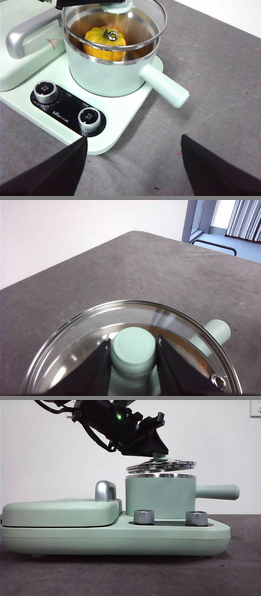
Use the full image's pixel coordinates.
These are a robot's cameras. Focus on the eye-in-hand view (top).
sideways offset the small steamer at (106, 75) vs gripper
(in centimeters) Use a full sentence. To line the gripper up with the small steamer at (106, 75), it needs to move 4.2 centimeters to the left.
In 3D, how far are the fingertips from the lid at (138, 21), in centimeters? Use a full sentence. Measured at the fingertips, my distance to the lid at (138, 21) is 27.3 centimeters.
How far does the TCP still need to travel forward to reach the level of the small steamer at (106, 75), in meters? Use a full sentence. Projected onto the approach axis, the distance from the fingertips to the small steamer at (106, 75) comes to 0.169 meters.
